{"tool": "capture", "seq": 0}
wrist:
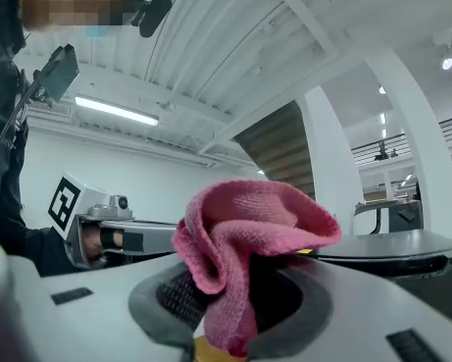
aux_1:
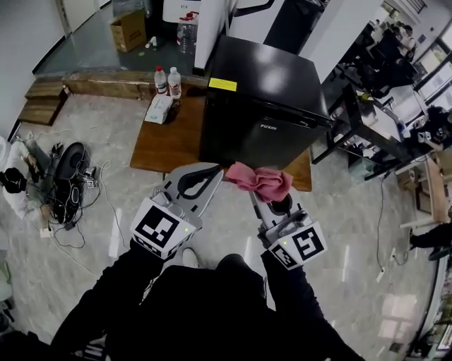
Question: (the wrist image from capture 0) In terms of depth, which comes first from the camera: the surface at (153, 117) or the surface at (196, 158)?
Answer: surface at (153, 117)

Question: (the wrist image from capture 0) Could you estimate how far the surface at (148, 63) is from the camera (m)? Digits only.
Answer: 1.35

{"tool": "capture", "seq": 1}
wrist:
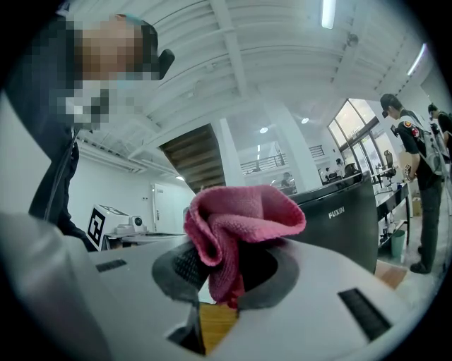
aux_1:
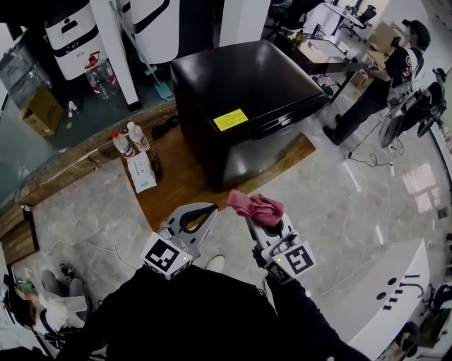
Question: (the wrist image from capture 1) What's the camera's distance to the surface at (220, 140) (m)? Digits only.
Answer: 1.62

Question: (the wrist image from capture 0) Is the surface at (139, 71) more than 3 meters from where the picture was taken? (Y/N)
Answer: N.

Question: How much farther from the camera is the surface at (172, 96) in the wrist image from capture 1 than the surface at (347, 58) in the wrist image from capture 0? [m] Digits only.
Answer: 0.44

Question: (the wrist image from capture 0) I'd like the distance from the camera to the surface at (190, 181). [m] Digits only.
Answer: 3.52

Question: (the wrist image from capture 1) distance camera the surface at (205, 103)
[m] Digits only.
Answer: 1.59

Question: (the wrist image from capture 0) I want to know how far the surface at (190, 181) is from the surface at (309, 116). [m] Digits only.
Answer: 2.86

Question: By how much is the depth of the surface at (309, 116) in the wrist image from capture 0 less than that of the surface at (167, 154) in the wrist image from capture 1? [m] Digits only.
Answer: 0.93

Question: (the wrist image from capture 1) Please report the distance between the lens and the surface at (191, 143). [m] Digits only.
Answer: 2.28

